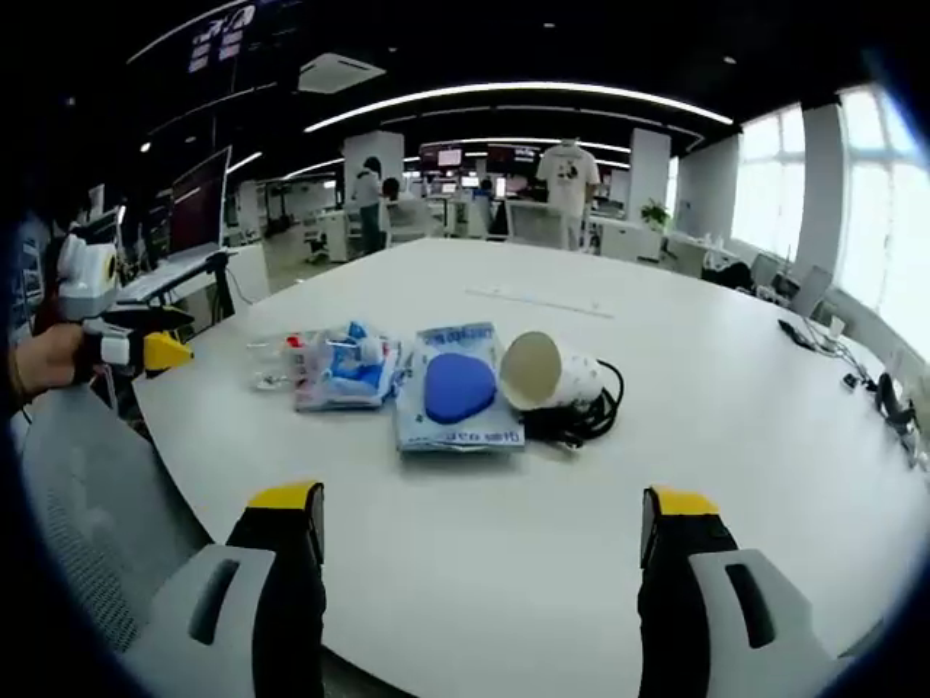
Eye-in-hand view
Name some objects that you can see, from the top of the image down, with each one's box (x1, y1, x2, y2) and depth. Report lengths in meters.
- black computer monitor: [487, 144, 541, 177]; 2.958 m
- black computer monitor: [437, 148, 462, 169]; 3.108 m
- green potted plant: [641, 199, 670, 233]; 2.890 m
- gray mesh chair: [504, 199, 571, 250]; 1.953 m
- gray mesh chair: [385, 199, 443, 247]; 2.806 m
- blue white plastic package: [289, 321, 401, 412]; 0.322 m
- blue white plastic package: [395, 323, 525, 451]; 0.260 m
- white paper cup: [498, 332, 603, 412]; 0.255 m
- clear plastic bag: [246, 334, 294, 391]; 0.364 m
- dark blue oval object: [424, 353, 497, 425]; 0.310 m
- black coiled cable: [523, 359, 625, 449]; 0.260 m

